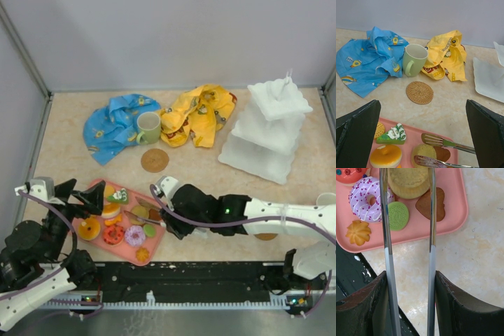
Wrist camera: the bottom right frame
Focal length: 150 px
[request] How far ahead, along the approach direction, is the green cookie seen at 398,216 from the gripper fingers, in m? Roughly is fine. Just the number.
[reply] 0.11
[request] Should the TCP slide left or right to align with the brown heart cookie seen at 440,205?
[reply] right
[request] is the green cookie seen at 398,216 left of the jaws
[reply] Yes
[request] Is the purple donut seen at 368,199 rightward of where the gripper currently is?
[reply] No
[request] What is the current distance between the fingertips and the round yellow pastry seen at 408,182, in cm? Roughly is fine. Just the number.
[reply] 13
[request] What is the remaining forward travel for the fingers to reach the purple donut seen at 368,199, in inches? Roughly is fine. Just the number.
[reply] 5
